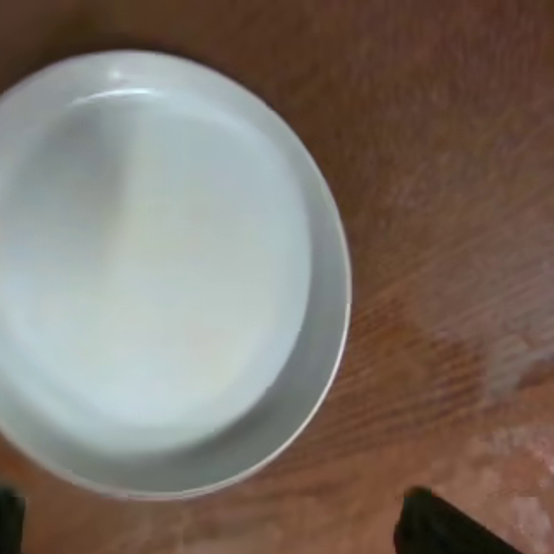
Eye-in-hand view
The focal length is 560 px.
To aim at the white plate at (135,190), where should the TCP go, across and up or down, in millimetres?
32 millimeters left and 16 millimeters up
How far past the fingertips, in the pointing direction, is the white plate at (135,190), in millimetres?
approx. 173 millimeters
